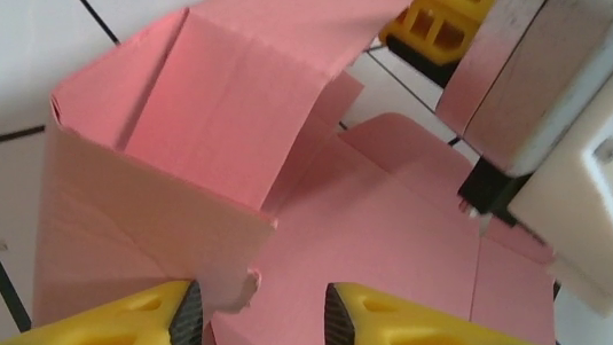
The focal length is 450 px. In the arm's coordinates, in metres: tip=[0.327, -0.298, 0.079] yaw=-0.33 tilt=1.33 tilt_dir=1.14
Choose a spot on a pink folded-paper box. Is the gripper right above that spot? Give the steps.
Pink folded-paper box: pixel (198, 163)
Going straight down, the gripper lands: below the image
Offset right in the image ~ -0.020 m
Offset up in the image ~ 0.023 m
Image right, in the arm's axes = (cos(yaw), sin(yaw)) = (cos(-0.33), sin(-0.33)) = (0.946, -0.324)
Image up, in the arm's axes = (-sin(yaw), cos(yaw)) = (0.324, 0.946)
Move = offset right * image right + offset up * image up = -0.020 * (0.946, -0.324) + 0.023 * (0.324, 0.946) = (-0.011, 0.028) m
Goal = tip + move = (0.327, -0.298) + (-0.011, 0.028) = (0.316, -0.270) m
Length of the move = sqrt((-0.011)**2 + 0.028**2) = 0.030 m
Lined up (within 0.02 m)? 0.030 >= 0.02, so no
